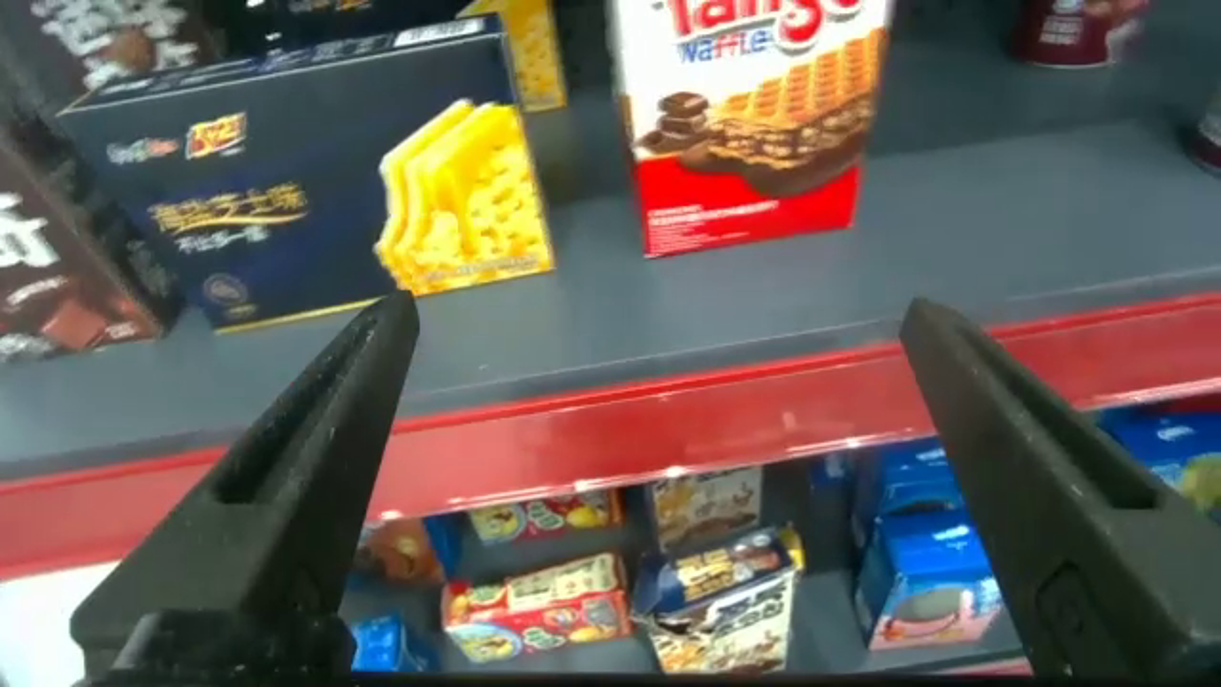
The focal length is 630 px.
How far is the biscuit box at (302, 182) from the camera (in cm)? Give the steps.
Actual size ≈ 16.0 cm
Edge pixels: (130, 213), (524, 142)
Size in pixels = √((524 − 130)² + (213 − 142)²) = 400 px
Distance from the camera = focal length × actual size ÷ size in pixels = 630 × 16.0 ÷ 400 = 25.2 cm
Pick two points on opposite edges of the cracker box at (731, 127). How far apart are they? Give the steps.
Actual size ≈ 10.0 cm
Edge pixels: (626, 127), (869, 127)
Size in pixels = 869 − 626 = 243 px
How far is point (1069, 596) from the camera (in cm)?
7.8
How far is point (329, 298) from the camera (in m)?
0.284
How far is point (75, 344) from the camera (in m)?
0.294
